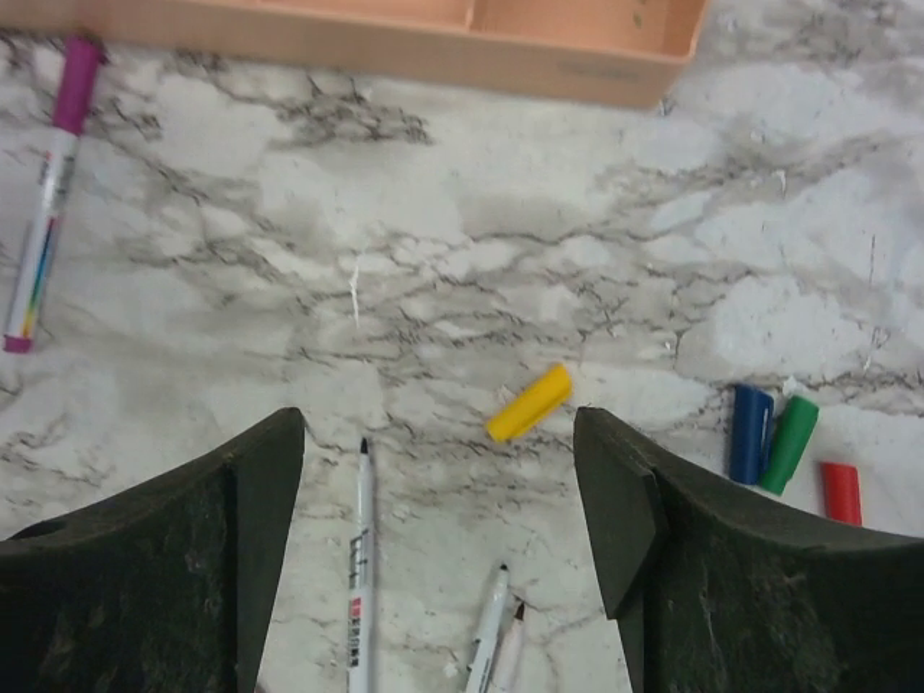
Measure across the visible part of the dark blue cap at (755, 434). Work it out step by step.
True size ≈ 1.5 cm
Opposite edges: (733, 433), (770, 436)
Size in pixels = √((770 - 733)² + (436 - 433)²) = 37 px
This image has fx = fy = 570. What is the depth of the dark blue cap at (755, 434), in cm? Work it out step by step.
Depth = focal length · true size / size in pixels = 570 · 1.5 / 37 = 23.1 cm
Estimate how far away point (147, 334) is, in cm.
25.3
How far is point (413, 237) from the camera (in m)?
0.249
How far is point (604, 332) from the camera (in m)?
0.247
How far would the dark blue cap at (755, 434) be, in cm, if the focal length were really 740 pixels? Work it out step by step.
Depth = focal length · true size / size in pixels = 740 · 1.5 / 37 = 30.0 cm
